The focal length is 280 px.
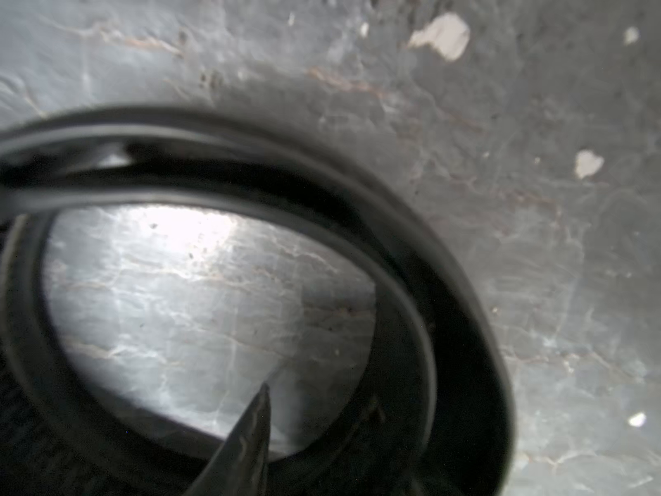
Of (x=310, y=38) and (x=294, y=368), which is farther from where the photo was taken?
(x=294, y=368)

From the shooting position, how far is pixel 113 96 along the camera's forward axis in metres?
0.062

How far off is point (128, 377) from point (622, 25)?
15.7cm

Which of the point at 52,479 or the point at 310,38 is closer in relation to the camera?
the point at 310,38

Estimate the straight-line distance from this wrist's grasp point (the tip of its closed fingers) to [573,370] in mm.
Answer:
88

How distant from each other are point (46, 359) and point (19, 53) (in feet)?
0.241

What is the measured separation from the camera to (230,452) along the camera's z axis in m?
0.067

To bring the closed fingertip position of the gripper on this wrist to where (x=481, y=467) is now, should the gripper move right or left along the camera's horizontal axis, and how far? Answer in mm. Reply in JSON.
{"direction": "right", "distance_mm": 49}

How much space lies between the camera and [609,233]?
83 millimetres

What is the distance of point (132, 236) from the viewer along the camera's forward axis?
71 mm

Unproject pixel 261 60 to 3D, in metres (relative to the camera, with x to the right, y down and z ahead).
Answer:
(-0.015, -0.039, 0.061)

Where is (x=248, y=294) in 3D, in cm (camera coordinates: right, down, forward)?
(-2.3, 1.2, 7.9)

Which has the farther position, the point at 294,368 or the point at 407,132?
the point at 294,368

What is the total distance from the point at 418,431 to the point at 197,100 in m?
0.098

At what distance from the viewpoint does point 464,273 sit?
8.3cm

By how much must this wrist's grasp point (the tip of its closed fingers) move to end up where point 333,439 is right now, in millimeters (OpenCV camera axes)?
(0, 13, 4)

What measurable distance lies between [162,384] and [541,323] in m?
0.124

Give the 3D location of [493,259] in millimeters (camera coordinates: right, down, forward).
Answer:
(48, 3, 82)

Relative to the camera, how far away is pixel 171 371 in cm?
8.6

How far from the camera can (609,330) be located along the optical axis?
9.6cm

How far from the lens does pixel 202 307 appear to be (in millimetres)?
79

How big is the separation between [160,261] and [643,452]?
206mm

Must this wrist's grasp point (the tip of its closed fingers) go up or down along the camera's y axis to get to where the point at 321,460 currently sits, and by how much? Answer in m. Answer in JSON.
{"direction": "down", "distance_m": 0.020}

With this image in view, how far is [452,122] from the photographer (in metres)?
0.069

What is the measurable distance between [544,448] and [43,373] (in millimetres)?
182
